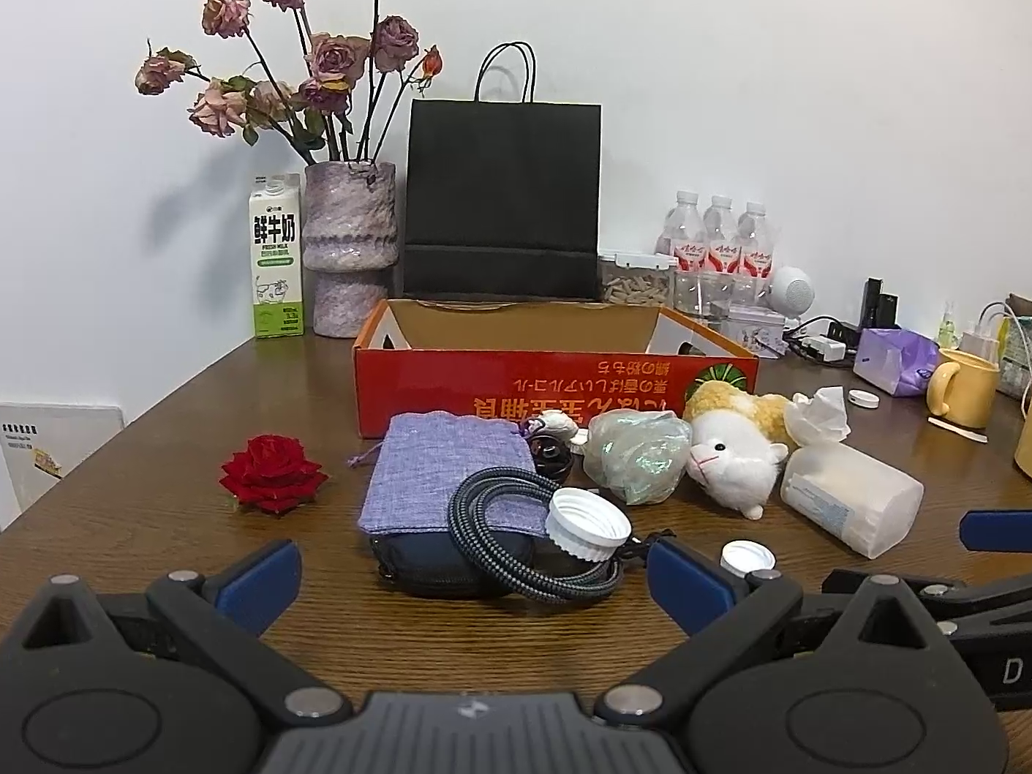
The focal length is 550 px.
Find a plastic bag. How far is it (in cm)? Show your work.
Pixel: (635, 451)
Endpoints: (634, 504), (639, 411)
Apparent span = sqrt((639 - 634)^2 + (504 - 411)^2) = 93 px
True span: about 5.6 cm
Distance = focal length * true span / apparent span = 550 * 5.6 / 93 = 33.1 cm
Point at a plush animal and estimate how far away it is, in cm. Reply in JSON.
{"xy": [742, 441], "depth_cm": 31.5}
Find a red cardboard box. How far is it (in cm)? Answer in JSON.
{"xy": [510, 362], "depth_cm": 38.7}
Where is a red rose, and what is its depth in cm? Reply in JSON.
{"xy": [270, 478], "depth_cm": 30.7}
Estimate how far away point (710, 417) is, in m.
0.344
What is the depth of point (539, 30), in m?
0.687
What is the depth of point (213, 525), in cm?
29.9
